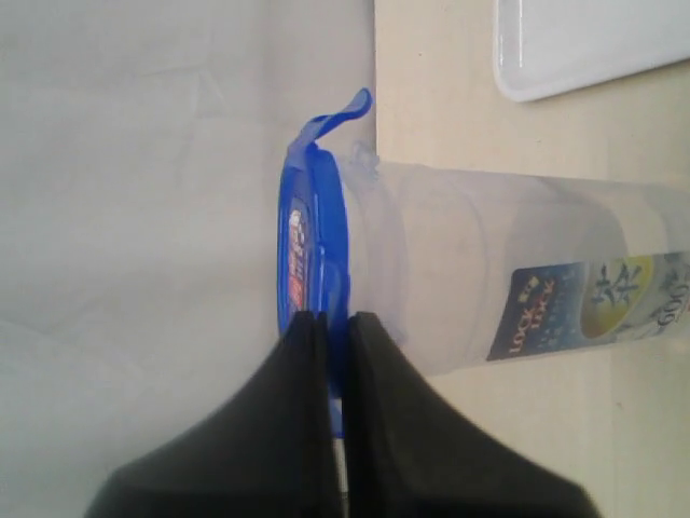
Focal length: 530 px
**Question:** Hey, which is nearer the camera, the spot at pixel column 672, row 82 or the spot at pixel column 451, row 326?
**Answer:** The spot at pixel column 451, row 326

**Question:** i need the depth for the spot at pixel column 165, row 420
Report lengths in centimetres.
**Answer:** 47.8cm

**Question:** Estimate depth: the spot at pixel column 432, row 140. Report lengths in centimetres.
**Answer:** 42.7cm

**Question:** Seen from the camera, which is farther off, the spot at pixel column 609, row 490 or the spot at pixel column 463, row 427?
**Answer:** The spot at pixel column 609, row 490

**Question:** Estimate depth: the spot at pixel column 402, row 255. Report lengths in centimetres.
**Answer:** 15.2cm

